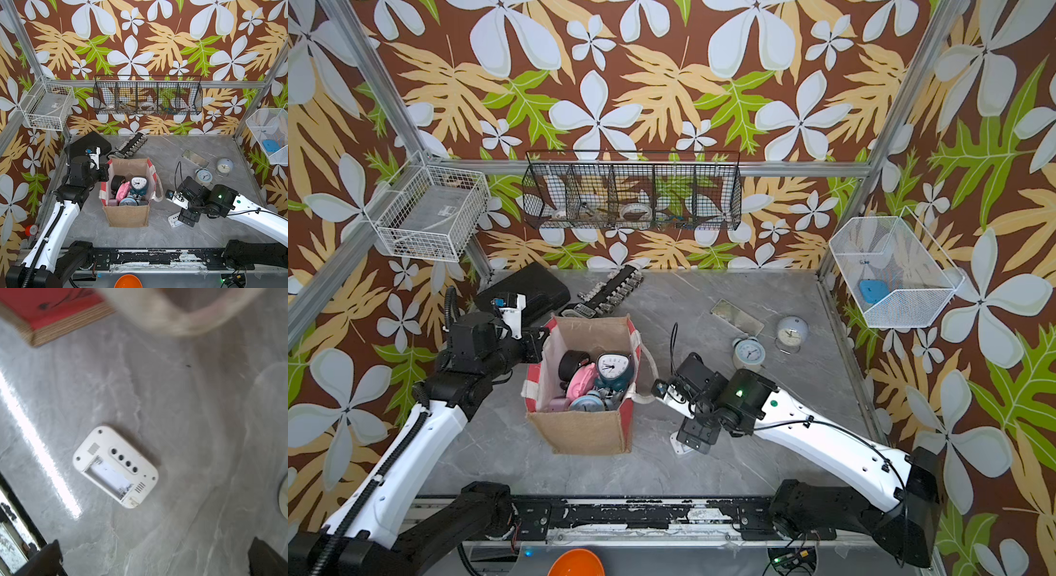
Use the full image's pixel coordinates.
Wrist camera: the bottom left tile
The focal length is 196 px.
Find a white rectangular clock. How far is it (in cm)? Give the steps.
Location: (115, 467)
Endpoints: (84, 440), (149, 492)
Size in pixels = √((149 − 84)² + (492 − 440)²) = 83 px
True size ≈ 8.9 cm
Depth = focal length × true size ÷ size in pixels = 196 × 8.9 ÷ 83 = 21.0 cm
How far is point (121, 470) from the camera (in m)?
0.212
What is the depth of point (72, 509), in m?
0.237
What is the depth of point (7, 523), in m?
0.225
